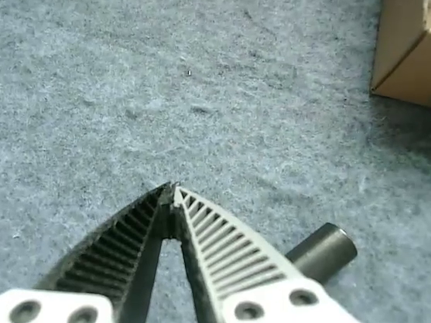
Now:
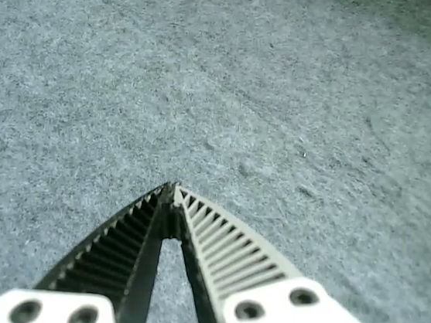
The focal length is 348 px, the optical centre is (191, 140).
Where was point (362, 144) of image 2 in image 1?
[246, 39]
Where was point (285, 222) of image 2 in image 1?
[187, 147]
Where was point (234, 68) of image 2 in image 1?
[93, 11]
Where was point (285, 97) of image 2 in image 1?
[155, 21]
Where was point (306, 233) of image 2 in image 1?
[212, 150]
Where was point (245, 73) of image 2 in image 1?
[106, 11]
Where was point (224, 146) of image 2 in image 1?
[104, 96]
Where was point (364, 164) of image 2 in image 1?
[252, 58]
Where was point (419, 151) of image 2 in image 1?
[305, 24]
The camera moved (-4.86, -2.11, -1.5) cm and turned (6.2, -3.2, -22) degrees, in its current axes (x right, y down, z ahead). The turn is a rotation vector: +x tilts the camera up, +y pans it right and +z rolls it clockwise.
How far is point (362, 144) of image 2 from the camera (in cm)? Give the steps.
Same point in image 1: (246, 39)
Lens distortion: small
Corrected for the turn = (246, 39) rotated by (-6.2, 3.2, 22) degrees = (291, 108)
Shift in x = 291 - 362 = -71 px
Pixels from centre = 291 - 191 = 100 px
Depth = (focal length * move right - pixels from centre * move ahead) / shift = (348 * (-4.86) - 100 * (-1.5)) / (-71) = (-1691.28 - (-150)) / (-71) = -1541.28 / (-71) = 21.7 cm
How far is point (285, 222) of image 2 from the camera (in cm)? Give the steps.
Same point in image 1: (187, 147)
Lens distortion: small
Corrected for the turn = (187, 147) rotated by (-6.2, 3.2, 22) degrees = (196, 186)
Shift in x = 196 - 285 = -89 px
Pixels from centre = 196 - 191 = 5 px
Depth = (focal length * move right - pixels from centre * move ahead) / shift = (348 * (-4.86) - 5 * (-1.5)) / (-89) = (-1691.28 - (-7.5)) / (-89) = -1683.78 / (-89) = 18.9 cm
